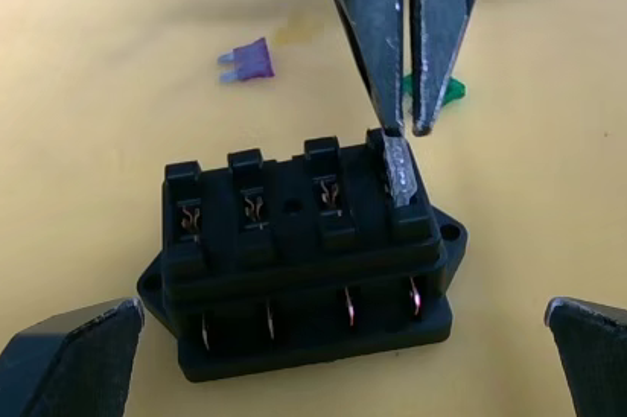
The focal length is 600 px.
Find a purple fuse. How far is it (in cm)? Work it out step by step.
Position in the image: (248, 58)
Opposite edges: (224, 64), (270, 57)
Size in pixels = sqrt((270 - 224)^2 + (64 - 57)^2) = 47 px
Actual size: about 1.6 cm
Depth = focal length * actual size / size in pixels = 600 * 1.6 / 47 = 20.4 cm
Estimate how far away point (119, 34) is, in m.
0.22
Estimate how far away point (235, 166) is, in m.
0.14
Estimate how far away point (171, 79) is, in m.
0.21
